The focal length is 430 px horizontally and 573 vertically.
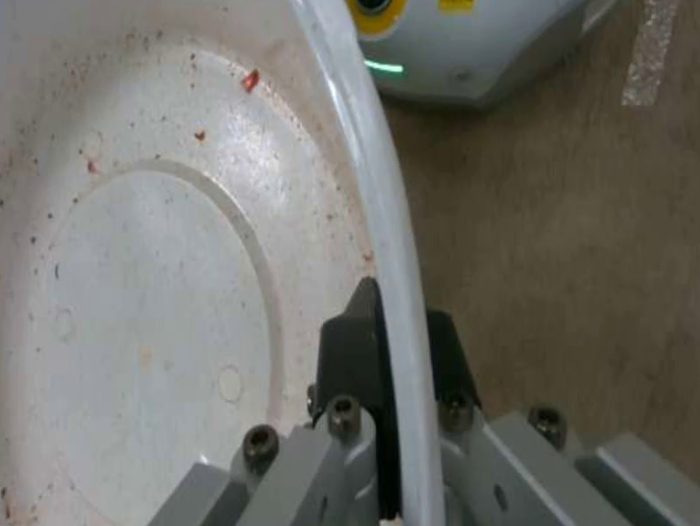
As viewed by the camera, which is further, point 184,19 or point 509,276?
point 509,276

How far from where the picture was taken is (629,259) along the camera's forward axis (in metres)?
0.660

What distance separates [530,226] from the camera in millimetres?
700

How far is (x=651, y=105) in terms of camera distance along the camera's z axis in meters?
0.647

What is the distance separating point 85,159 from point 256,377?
0.369ft

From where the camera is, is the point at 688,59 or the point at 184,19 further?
the point at 688,59

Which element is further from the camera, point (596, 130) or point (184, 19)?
point (596, 130)

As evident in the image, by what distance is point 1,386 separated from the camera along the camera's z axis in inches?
7.97

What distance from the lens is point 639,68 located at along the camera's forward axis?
2.132ft

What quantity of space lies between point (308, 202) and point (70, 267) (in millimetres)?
121

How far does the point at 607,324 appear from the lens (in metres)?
0.672

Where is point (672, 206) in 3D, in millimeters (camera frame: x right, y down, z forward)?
(480, -63, 643)

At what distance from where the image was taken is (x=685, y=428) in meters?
0.647

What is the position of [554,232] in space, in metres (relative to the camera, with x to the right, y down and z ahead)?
(0.327, -0.036, 0.689)

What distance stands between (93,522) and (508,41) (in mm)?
537

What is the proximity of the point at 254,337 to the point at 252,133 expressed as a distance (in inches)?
2.62

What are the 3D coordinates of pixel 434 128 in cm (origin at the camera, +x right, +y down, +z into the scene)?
(14.5, -17.2, 73.8)

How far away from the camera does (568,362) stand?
69.0cm

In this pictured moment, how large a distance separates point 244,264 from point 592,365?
66.3 cm

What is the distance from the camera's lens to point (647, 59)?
0.647m

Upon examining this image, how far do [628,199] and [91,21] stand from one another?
0.719 m
